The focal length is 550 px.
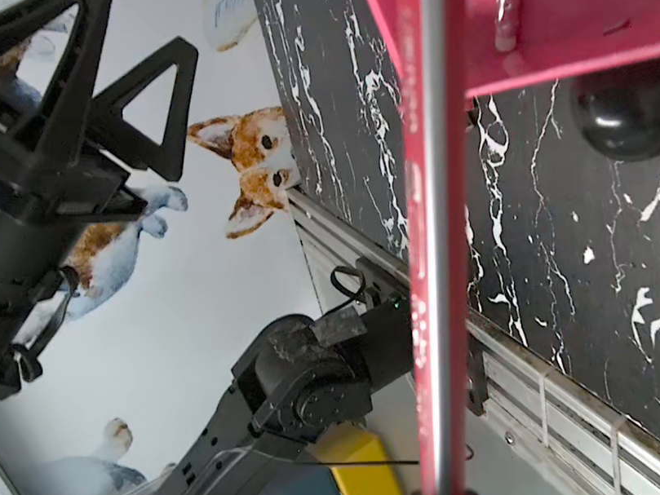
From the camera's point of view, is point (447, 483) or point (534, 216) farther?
point (534, 216)

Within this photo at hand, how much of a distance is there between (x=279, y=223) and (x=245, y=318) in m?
0.131

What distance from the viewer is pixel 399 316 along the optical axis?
47.3cm

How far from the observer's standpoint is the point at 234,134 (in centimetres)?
71.5

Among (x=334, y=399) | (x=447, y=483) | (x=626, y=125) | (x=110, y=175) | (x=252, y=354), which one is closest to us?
(x=447, y=483)

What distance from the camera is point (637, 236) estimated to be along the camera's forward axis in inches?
8.77

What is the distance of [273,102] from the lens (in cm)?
71.4

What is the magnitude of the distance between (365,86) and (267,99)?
1.009ft

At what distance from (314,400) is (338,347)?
1.65 inches

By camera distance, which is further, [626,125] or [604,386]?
[604,386]

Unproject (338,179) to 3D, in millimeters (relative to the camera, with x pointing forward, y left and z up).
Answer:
(559, -13, 64)

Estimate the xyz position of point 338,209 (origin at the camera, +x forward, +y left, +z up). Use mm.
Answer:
(591, -14, 39)

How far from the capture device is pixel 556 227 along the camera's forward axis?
0.272 metres

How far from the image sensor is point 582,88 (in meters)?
0.122

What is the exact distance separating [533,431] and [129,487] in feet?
2.027

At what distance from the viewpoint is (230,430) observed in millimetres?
442

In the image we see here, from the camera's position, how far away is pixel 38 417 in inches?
29.41

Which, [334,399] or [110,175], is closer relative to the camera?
[110,175]

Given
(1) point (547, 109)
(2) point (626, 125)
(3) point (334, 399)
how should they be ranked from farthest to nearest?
(3) point (334, 399)
(1) point (547, 109)
(2) point (626, 125)

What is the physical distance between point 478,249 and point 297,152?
34.3cm

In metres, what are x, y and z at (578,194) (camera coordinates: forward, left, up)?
(0.248, -0.121, 0.024)

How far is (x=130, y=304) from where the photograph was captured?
29.17 inches

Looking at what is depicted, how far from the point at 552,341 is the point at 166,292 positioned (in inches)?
21.50
